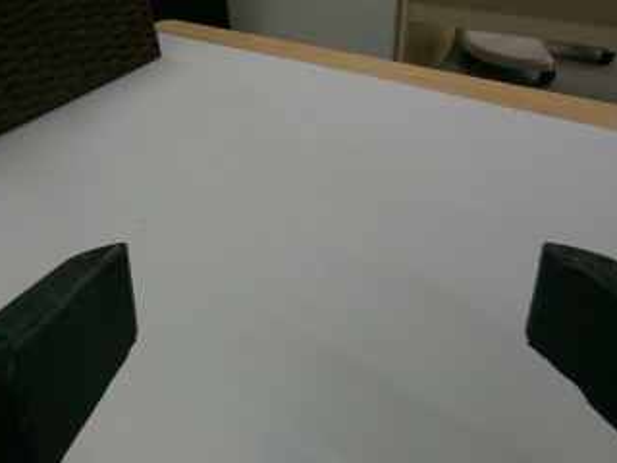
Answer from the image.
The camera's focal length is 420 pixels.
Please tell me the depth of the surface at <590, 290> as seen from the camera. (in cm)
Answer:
8.1
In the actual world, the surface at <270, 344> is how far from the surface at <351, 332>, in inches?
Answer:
1.7
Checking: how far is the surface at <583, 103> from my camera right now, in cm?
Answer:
42.0
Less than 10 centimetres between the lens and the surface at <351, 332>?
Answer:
no
